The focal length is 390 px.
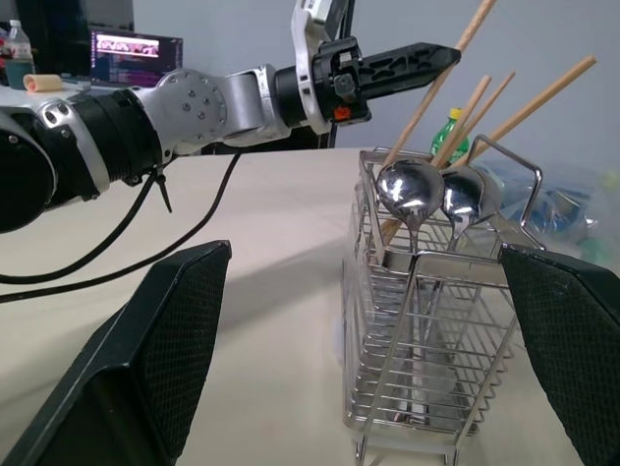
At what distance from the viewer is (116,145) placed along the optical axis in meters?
0.237

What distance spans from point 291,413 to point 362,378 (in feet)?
0.222

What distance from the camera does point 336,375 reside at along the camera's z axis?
0.980ft

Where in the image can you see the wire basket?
[429,321]

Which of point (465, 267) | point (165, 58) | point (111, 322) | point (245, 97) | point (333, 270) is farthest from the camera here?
point (165, 58)

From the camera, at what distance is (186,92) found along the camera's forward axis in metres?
0.265

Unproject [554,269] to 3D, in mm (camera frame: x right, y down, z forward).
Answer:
(49, 7, 78)

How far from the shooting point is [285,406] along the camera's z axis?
0.873 feet

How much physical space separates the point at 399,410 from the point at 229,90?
249 mm

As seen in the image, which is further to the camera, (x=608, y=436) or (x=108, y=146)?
(x=108, y=146)

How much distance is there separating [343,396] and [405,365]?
78 millimetres

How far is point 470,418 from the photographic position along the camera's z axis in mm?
232

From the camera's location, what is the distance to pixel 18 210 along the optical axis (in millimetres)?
197

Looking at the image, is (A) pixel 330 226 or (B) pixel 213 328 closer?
(B) pixel 213 328

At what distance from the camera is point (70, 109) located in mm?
221

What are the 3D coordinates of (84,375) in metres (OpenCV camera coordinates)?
(-0.033, 0.021, 0.055)

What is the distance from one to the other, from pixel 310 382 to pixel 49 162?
222mm

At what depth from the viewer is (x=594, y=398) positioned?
0.217 feet
